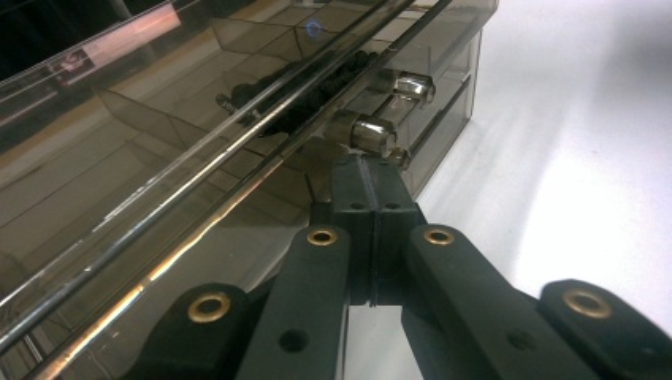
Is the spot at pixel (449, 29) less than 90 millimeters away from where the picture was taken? No.
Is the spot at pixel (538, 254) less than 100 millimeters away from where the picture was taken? No.
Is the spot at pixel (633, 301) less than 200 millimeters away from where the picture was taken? Yes.
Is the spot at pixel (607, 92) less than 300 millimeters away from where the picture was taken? Yes.
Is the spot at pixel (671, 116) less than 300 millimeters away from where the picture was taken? Yes.
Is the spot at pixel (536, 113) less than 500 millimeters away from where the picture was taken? Yes.
